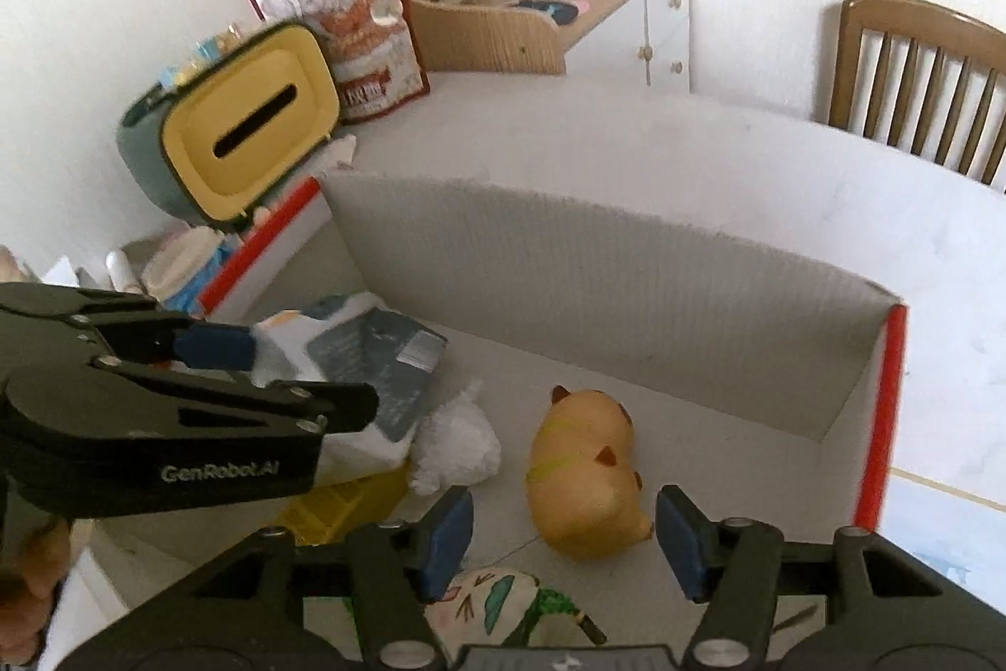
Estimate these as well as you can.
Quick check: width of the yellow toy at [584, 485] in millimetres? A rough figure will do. approx. 42 millimeters
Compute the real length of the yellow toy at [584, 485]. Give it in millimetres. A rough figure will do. approx. 73 millimeters
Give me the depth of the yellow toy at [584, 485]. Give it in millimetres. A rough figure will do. approx. 197 millimeters
